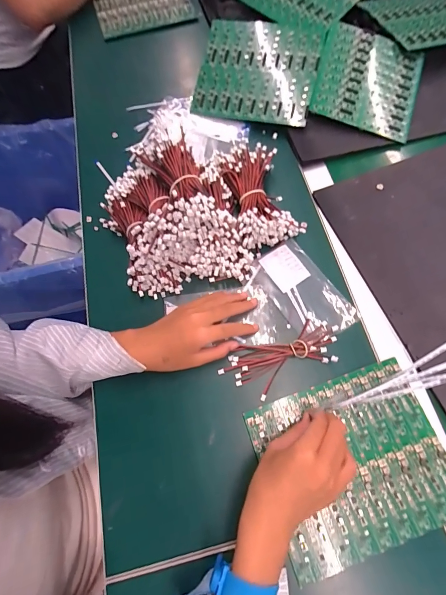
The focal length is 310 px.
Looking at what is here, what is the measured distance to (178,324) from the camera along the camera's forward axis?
353 mm

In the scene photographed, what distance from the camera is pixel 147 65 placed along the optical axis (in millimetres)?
651

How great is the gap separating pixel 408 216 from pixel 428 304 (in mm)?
135

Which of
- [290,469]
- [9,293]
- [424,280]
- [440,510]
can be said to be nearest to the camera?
[290,469]

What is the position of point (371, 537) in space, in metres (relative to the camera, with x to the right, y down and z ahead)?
(0.150, 0.241, 0.304)

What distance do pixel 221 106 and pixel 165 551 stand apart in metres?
0.614

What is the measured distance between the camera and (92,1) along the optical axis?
634 mm

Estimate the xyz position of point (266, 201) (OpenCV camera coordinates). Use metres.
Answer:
(0.060, -0.133, 0.416)

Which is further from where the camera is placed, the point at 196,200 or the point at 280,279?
the point at 280,279

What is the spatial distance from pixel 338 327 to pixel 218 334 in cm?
15.4

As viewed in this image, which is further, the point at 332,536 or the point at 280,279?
the point at 280,279

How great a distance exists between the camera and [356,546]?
30.3 centimetres

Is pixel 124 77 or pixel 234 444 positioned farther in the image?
pixel 124 77

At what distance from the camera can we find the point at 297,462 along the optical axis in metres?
0.274

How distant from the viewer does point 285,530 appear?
0.273 metres

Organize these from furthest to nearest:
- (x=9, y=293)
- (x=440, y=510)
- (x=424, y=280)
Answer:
(x=9, y=293), (x=424, y=280), (x=440, y=510)

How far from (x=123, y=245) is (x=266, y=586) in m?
0.427

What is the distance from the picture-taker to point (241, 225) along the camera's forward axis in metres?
0.406

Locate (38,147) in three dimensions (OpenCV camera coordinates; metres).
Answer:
(-0.450, -0.369, 0.770)

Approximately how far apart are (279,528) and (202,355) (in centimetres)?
18.2

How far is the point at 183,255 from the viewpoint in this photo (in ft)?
1.337

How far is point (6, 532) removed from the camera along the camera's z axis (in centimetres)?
24.9

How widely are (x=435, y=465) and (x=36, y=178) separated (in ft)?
3.276
